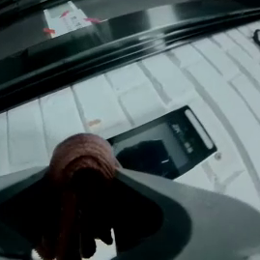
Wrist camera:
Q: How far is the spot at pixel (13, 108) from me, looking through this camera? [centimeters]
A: 19.4 cm
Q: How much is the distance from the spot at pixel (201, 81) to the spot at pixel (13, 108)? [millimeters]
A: 331 mm
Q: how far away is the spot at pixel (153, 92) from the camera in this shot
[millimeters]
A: 231 mm
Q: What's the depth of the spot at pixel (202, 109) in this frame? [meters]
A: 0.229 m
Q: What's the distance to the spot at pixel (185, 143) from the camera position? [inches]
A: 7.2 in
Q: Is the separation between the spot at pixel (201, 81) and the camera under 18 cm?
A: no
